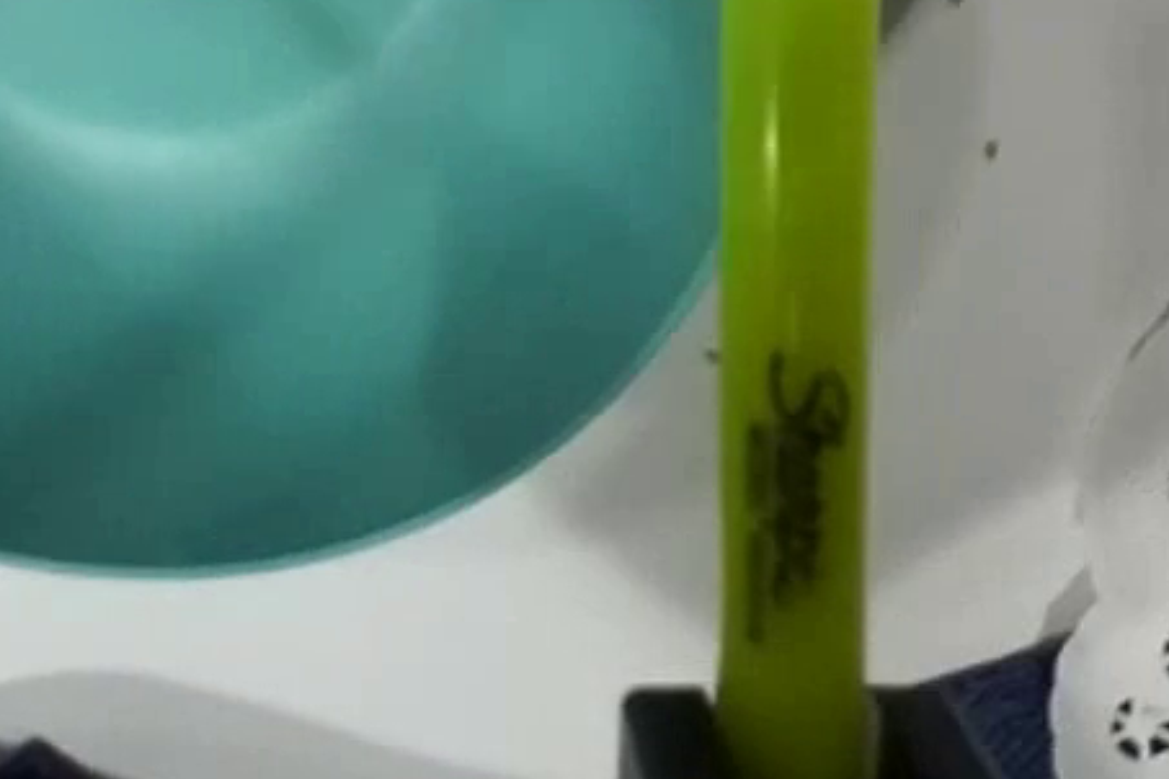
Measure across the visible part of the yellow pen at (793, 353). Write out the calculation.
True size ≈ 1.2 cm
Endpoints: (719, 352), (868, 354)
Size in the image = √((868 − 719)² + (354 − 352)²) = 149 px
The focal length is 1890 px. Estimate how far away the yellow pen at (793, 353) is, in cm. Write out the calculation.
Depth = focal length × true size / size in the image = 1890 × 1.2 / 149 = 15.2 cm
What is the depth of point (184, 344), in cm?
30.2
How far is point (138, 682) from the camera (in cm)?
39.0
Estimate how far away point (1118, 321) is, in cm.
33.2
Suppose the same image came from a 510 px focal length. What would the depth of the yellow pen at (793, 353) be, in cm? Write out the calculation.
Depth = focal length × true size / size in the image = 510 × 1.2 / 149 = 4.1 cm
